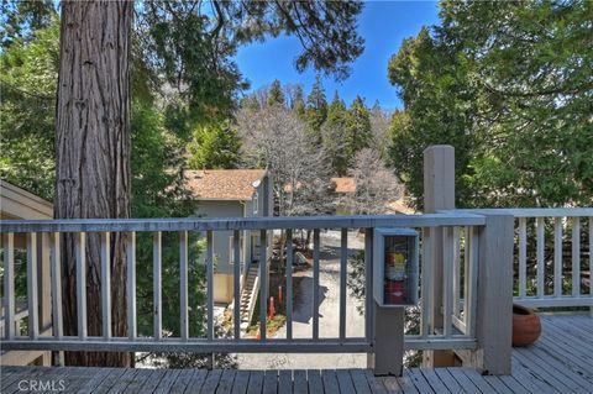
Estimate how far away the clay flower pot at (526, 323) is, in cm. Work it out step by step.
Edges: (521, 305), (521, 347)
True size: about 29.4 cm
Apparent size = 347 - 305 = 42 px
Focal length: about 390 px
Depth = focal length * true size / apparent size = 390 * 29.4 / 42 = 273.0 cm
